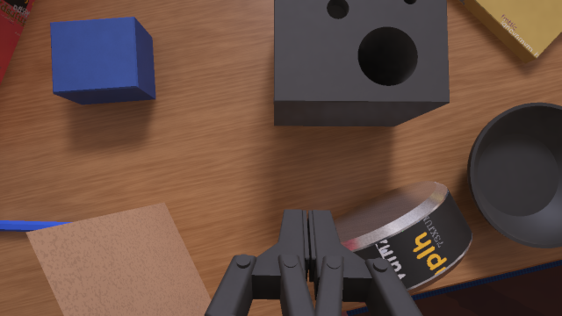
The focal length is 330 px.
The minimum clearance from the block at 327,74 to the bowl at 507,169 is 4.6 cm.
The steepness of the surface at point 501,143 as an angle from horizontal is 0°.
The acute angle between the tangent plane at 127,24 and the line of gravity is 90°.
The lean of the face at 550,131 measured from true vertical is 46°.
